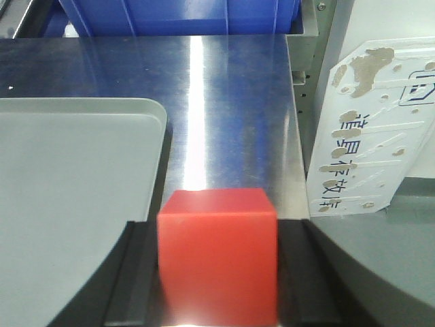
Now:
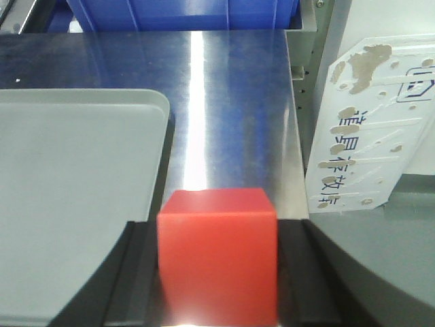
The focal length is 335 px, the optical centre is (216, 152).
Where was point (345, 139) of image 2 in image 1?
[347, 143]
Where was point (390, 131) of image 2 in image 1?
[392, 135]
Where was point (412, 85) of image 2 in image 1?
[414, 88]
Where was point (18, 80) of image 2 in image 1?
[10, 87]
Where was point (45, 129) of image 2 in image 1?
[38, 139]
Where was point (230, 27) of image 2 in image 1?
[229, 32]
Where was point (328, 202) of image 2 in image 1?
[329, 206]
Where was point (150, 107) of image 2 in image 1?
[147, 117]
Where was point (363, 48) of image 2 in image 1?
[365, 51]
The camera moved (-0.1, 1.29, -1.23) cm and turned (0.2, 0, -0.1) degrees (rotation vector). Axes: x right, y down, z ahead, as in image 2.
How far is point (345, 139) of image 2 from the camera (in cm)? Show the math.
Same point in image 1: (347, 143)
Lens distortion: small
Corrected for the turn = (347, 143) rotated by (-0.2, 0, 0.1) degrees = (347, 144)
Shift in y = 144 − 139 = 5 px, too small to triangulate
Depth by eye ≈ 89.6 cm
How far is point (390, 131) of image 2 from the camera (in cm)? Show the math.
Same point in image 1: (392, 135)
Lens distortion: small
Corrected for the turn = (392, 135) rotated by (-0.2, 0, 0.1) degrees = (392, 136)
Shift in y = 136 − 131 = 5 px, too small to triangulate
Depth by eye ≈ 88.0 cm
